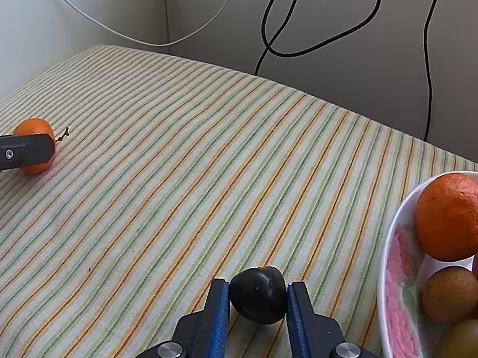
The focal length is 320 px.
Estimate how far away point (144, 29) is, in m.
0.40
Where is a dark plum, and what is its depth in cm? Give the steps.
Location: (256, 301)
Edges: (254, 267), (260, 324)
Span in the image = √((260 - 254)² + (324 - 267)²) = 57 px
True span ≈ 2.2 cm
Depth = focal length · true span / span in the image = 320 · 2.2 / 57 = 12.4 cm
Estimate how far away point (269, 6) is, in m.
0.31
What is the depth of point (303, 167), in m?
0.20
